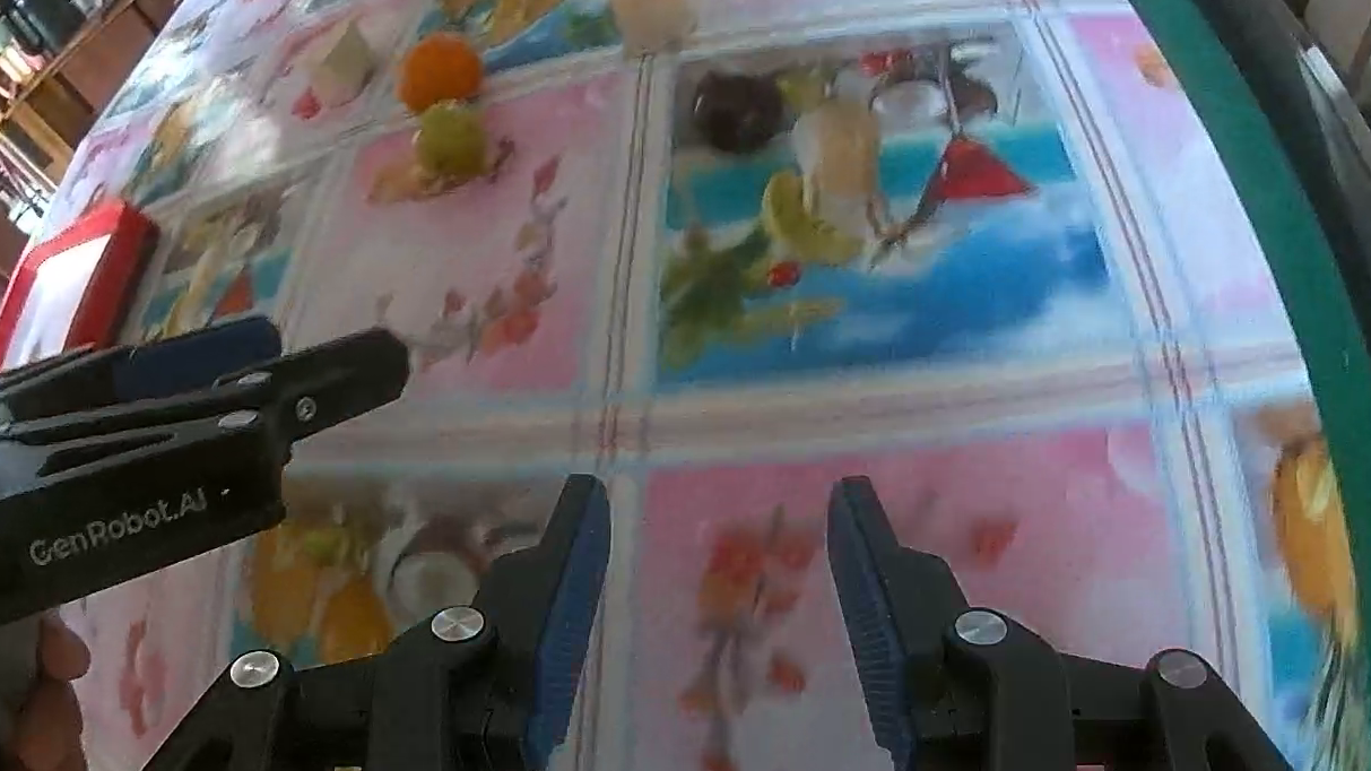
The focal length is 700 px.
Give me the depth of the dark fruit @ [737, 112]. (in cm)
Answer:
Depth: 20.1 cm.
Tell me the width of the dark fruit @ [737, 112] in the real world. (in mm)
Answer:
Around 28 mm, I'd say.
